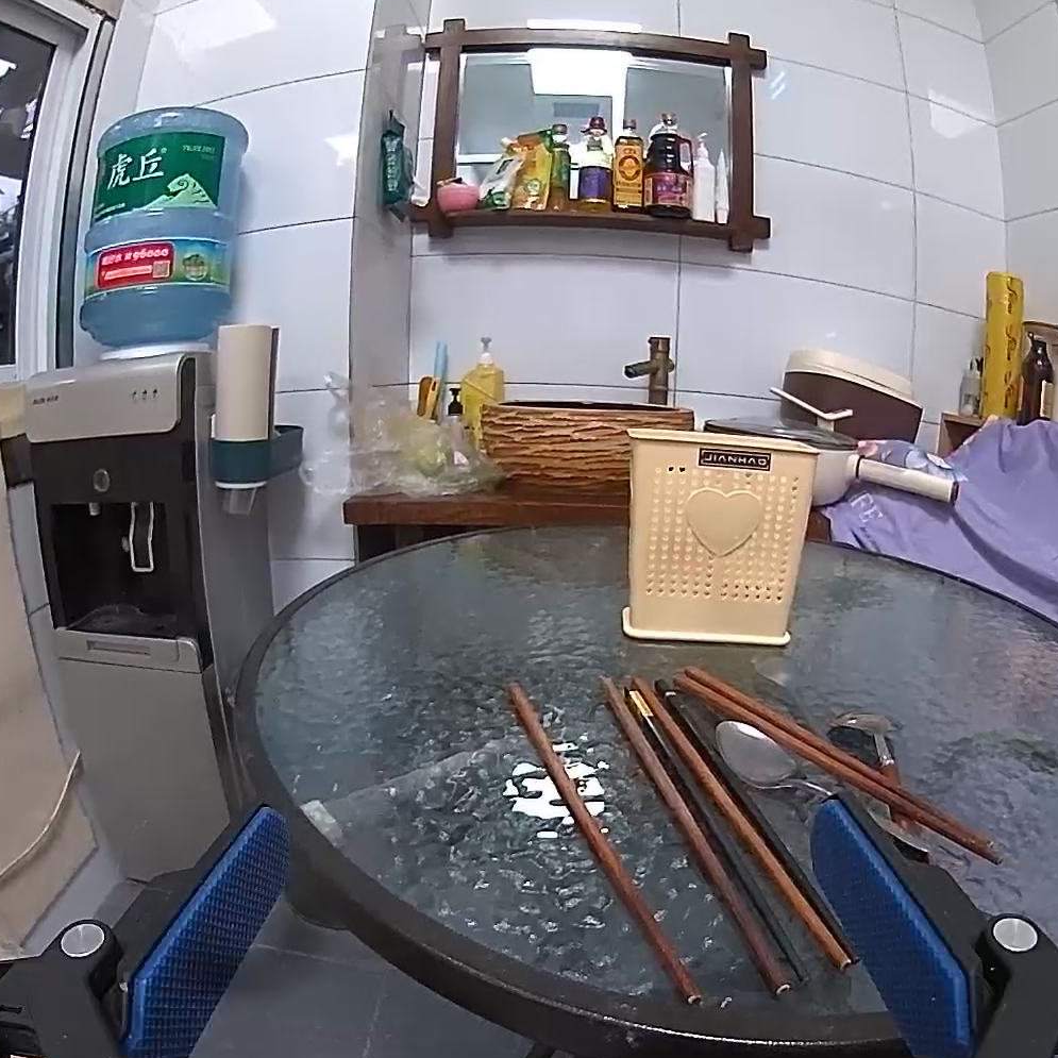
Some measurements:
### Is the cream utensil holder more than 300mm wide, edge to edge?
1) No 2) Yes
1)

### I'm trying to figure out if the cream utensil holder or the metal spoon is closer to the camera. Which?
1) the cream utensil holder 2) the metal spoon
2)

